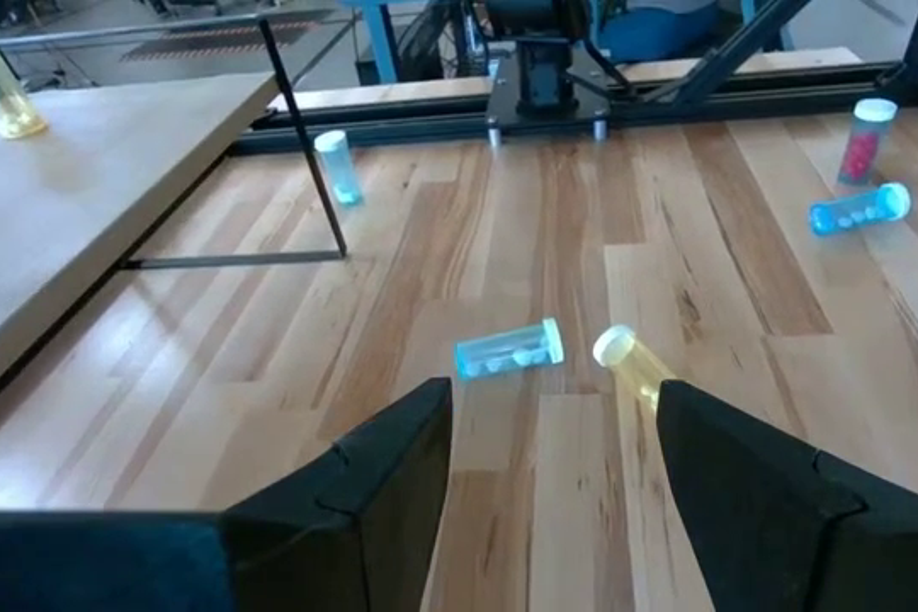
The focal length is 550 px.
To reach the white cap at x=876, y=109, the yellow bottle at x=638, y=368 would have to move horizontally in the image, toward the right.
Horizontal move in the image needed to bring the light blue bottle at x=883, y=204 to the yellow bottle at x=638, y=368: left.
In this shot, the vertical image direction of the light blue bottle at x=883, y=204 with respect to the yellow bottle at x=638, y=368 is up.
